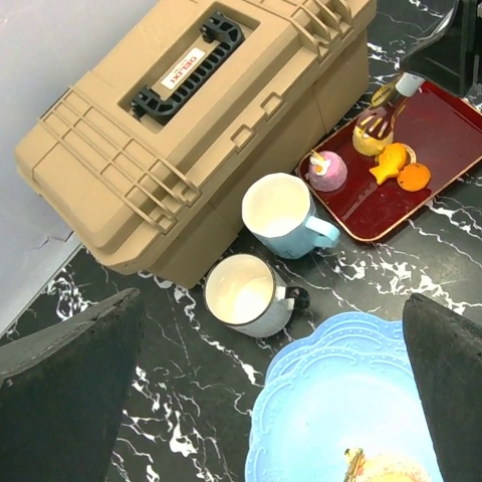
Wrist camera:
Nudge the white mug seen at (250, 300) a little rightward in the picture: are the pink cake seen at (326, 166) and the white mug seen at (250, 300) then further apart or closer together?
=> closer together
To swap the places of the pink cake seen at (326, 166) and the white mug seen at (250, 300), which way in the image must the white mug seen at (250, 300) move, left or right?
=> right
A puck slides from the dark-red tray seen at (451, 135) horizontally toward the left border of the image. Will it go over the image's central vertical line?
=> yes
